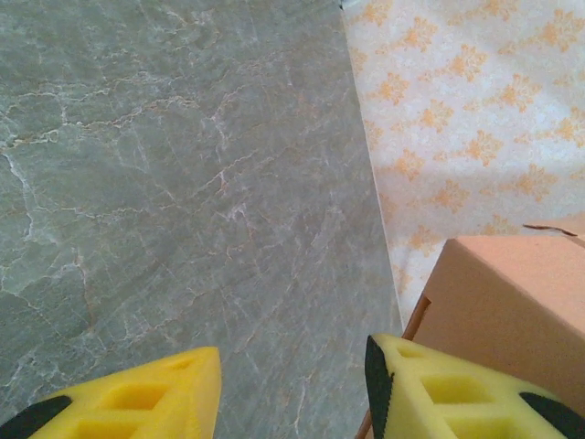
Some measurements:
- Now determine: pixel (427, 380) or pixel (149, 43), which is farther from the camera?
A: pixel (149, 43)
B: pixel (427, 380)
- A
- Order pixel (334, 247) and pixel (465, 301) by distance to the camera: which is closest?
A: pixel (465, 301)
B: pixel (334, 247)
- A
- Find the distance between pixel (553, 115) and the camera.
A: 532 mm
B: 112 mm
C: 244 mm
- A
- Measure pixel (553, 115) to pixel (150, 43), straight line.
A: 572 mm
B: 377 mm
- A
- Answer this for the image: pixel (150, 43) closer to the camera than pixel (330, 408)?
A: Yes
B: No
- A
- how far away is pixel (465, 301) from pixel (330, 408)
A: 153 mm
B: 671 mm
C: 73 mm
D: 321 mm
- D
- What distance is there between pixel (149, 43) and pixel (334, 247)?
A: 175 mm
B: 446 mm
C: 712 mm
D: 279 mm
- D
